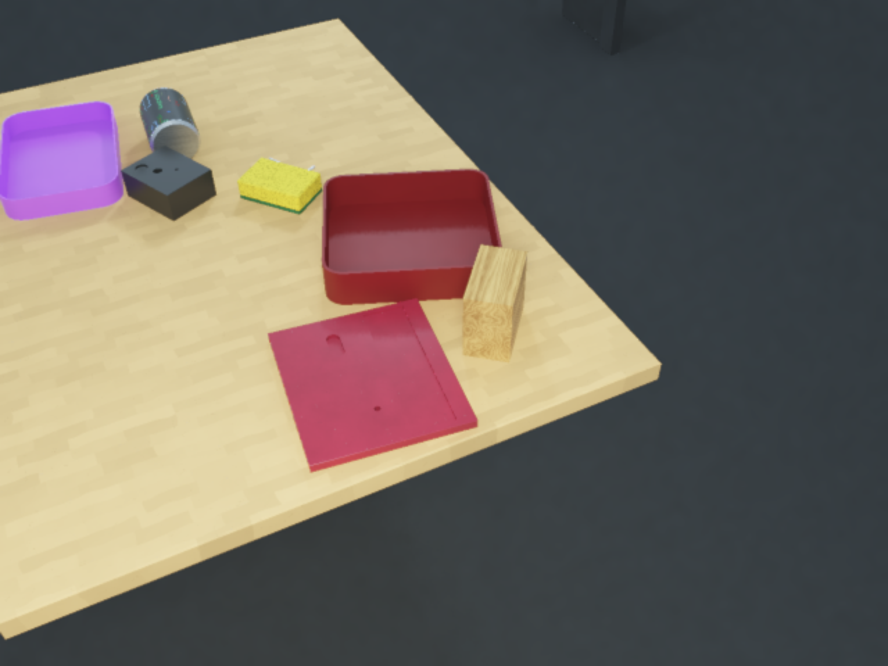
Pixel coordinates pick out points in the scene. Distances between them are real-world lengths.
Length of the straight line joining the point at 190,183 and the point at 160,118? 140 millimeters.
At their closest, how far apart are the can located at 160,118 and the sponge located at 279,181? 105 millimeters.
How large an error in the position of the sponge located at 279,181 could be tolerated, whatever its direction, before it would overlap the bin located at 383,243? 33 millimeters.
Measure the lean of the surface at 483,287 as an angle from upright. 90 degrees.
